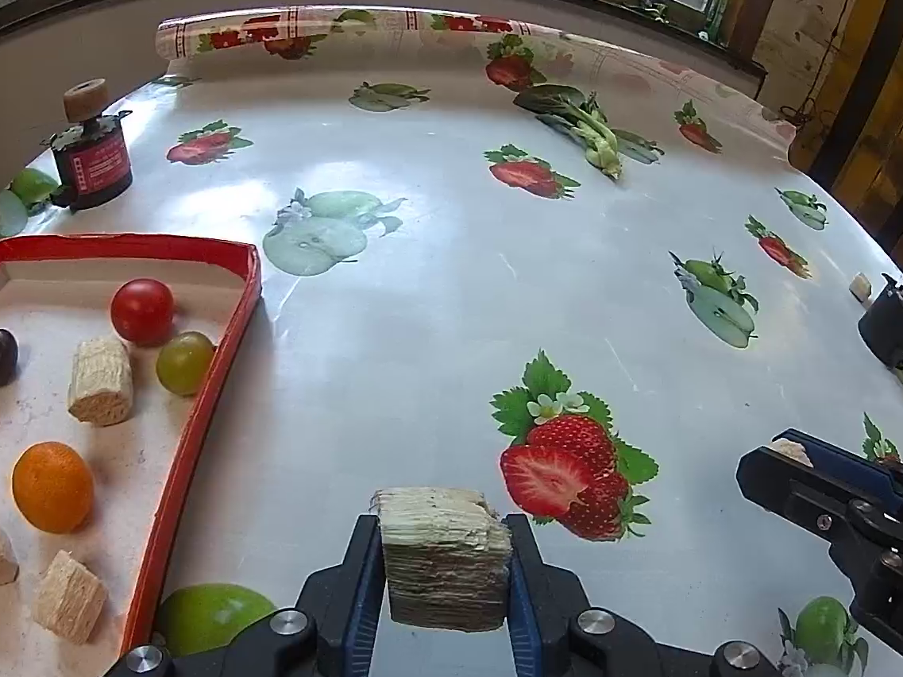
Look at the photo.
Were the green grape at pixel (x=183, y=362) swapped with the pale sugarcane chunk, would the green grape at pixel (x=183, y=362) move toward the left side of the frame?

No

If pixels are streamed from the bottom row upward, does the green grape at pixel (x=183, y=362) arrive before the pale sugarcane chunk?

No

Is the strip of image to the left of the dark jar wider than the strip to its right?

No

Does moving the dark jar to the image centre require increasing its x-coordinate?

Yes

